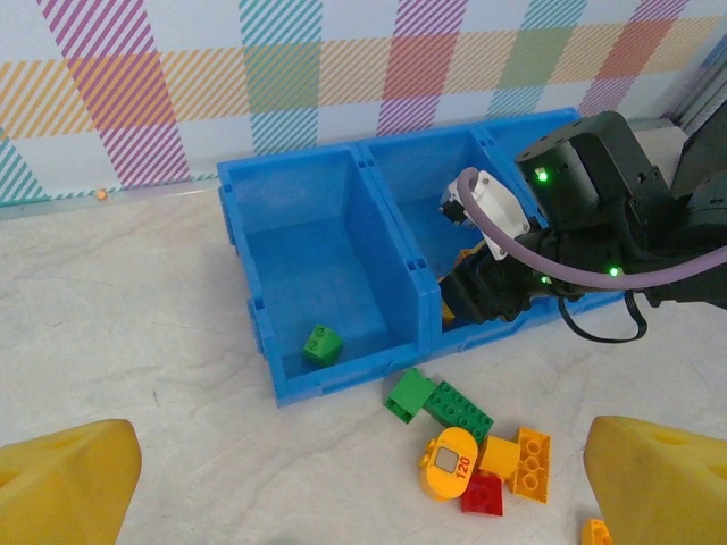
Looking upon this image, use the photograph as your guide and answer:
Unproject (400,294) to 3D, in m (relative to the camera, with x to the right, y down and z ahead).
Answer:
(0.042, 0.020, 0.440)

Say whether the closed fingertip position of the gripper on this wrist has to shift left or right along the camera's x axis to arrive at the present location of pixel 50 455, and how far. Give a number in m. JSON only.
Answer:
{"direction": "left", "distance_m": 0.052}

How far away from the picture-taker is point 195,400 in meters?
0.436

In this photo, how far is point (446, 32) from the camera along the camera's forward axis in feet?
1.778

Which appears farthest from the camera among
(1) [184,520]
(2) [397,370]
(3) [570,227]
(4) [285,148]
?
(4) [285,148]

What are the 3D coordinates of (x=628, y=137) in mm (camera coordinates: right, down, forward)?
(175, -88, 285)

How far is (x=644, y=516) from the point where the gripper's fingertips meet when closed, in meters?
0.052

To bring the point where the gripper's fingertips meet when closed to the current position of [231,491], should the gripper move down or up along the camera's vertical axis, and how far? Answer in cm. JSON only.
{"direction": "down", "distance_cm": 15.9}

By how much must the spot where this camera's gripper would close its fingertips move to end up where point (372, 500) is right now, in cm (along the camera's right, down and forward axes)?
(1.3, 17.2, 31.3)

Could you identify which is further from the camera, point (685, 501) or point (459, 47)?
point (459, 47)

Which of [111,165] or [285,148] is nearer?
[111,165]

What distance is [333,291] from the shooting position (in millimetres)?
515

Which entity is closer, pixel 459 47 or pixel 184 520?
pixel 184 520

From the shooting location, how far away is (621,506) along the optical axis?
82 millimetres

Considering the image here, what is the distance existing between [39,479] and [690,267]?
0.280 metres

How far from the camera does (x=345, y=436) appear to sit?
433mm

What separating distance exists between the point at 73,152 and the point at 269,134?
23.3 cm

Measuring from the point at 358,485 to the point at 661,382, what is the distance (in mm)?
366

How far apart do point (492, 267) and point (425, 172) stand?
218mm

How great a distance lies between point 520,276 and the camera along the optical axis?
37.3cm

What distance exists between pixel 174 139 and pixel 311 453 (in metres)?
0.404

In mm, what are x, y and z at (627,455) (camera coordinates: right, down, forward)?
(49, 33, 80)

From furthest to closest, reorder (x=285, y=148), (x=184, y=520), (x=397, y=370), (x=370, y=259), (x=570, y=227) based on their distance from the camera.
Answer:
(x=285, y=148)
(x=370, y=259)
(x=397, y=370)
(x=184, y=520)
(x=570, y=227)

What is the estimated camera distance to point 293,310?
496 millimetres

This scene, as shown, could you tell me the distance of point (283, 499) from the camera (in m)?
0.398

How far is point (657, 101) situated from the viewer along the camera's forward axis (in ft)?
2.561

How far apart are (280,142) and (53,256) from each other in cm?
30.5
